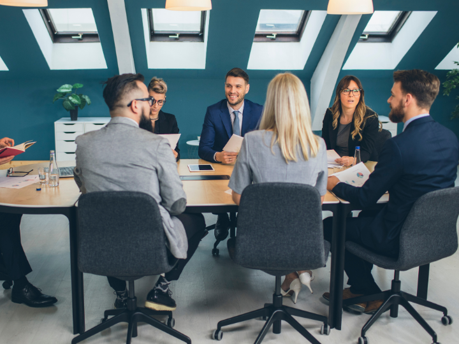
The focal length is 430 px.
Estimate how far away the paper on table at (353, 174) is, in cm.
259.6
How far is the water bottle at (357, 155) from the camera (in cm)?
297.3
